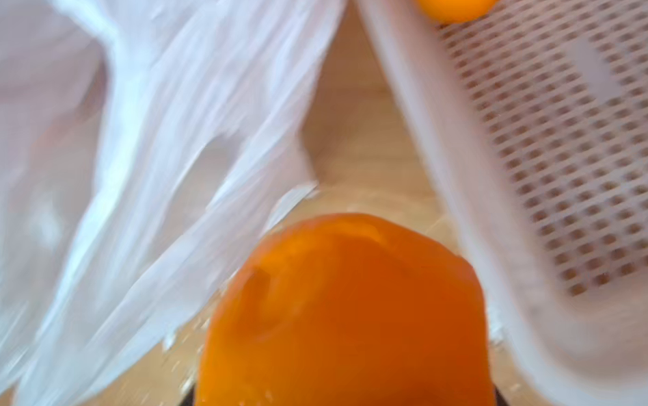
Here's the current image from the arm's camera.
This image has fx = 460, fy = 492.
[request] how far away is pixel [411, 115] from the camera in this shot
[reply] 25.2 cm.
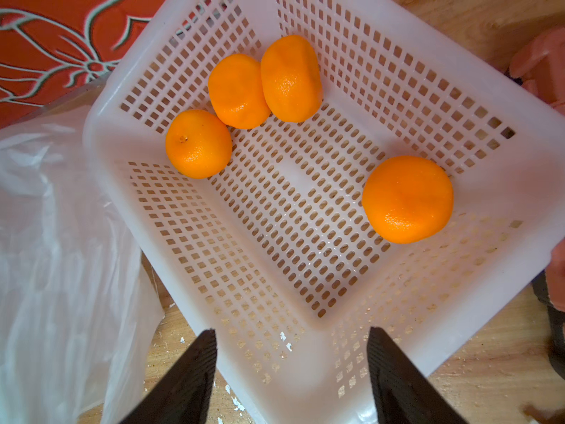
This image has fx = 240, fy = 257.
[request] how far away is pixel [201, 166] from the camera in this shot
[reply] 28.0 cm.
